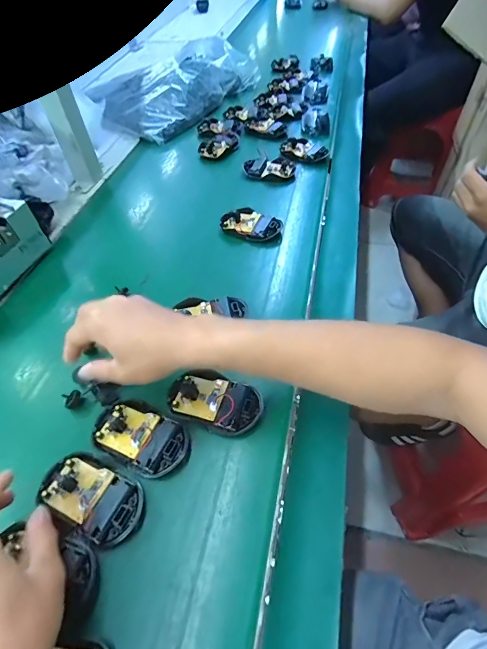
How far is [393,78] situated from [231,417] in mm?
1998

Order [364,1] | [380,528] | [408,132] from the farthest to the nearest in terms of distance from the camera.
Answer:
[408,132] → [364,1] → [380,528]

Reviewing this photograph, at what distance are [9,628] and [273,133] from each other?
0.803m

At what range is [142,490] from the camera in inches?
12.58

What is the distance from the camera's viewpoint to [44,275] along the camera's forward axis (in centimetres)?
54.1

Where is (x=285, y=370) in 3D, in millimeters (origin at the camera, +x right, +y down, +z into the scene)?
(35, 39, 301)

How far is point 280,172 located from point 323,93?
1.233 feet

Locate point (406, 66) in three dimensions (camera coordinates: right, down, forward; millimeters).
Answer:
(746, -1183, 1642)

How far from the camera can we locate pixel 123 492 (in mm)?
313

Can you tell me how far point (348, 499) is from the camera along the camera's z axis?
975mm

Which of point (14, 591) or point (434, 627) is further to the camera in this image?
point (434, 627)

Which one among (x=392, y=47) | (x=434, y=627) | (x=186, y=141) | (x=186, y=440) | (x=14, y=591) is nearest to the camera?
(x=14, y=591)

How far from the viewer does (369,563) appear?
2.857 feet

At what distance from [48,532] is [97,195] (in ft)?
1.851

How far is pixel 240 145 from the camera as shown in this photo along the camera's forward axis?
2.386 ft

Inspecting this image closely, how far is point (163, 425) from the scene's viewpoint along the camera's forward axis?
349 mm

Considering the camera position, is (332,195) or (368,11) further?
(368,11)

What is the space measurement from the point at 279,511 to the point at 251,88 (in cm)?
97.3

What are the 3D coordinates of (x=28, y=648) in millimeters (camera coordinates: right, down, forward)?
(-121, 182, 202)

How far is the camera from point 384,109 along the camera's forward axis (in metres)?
1.804

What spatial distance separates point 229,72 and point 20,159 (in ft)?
1.768

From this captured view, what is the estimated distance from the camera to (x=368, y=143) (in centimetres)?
193.2
